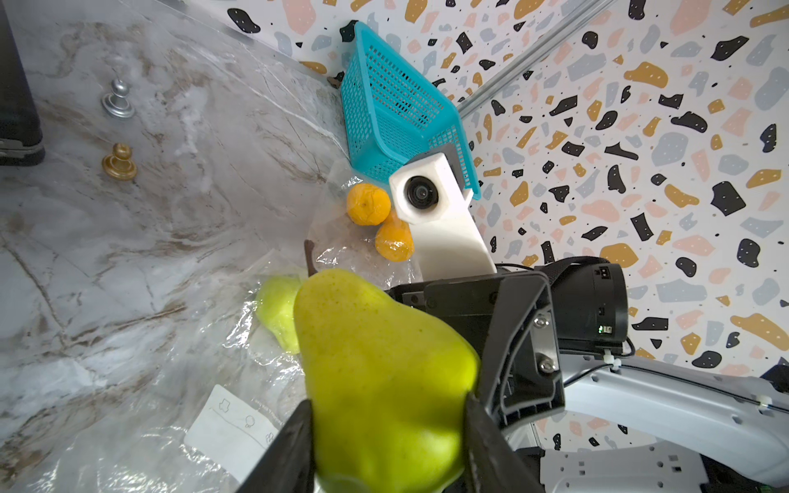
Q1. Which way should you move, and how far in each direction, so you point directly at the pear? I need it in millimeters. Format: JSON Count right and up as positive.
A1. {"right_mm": -2, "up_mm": 14}

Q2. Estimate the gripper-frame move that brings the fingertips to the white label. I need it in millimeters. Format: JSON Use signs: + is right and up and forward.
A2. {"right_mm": -159, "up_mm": -181, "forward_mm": 114}

